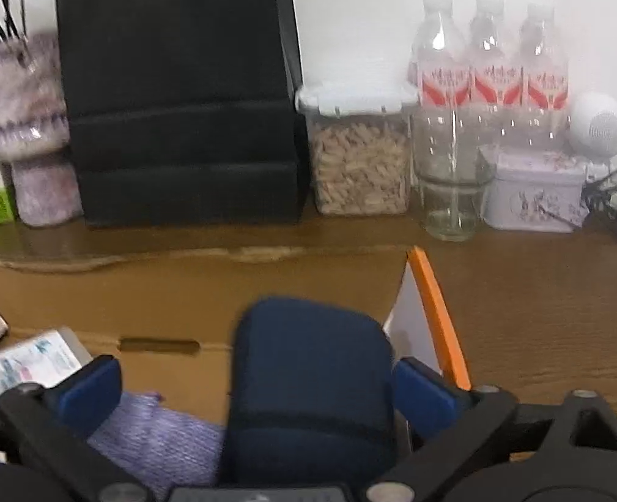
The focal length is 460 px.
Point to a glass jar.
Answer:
(451, 204)

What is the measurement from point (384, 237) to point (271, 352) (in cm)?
26.4

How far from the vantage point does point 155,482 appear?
0.439 ft

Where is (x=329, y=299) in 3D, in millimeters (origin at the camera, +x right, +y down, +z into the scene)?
(13, 28, 264)

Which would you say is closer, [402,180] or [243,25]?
[243,25]

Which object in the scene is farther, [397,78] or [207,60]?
[397,78]

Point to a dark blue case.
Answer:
[310, 393]

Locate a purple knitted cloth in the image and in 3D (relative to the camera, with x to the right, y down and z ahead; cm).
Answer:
(161, 442), at (-5.2, 6.9, 14.7)

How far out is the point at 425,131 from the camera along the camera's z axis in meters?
0.42

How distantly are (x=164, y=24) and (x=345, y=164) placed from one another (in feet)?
0.74

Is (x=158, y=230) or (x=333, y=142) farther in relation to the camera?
(x=158, y=230)

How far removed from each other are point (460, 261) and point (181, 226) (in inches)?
11.19

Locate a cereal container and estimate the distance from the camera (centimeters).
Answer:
(359,155), 43.4 centimeters

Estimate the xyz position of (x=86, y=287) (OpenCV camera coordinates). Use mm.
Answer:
(-145, 24, 273)

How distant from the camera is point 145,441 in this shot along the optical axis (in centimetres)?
14.6

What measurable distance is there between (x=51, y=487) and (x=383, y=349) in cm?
16.4

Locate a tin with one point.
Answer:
[537, 191]

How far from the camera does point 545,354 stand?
10.39 inches

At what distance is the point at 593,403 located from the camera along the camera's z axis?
0.08 meters

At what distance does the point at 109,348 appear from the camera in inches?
11.26

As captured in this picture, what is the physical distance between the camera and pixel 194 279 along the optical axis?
264mm

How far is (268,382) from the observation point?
169 mm
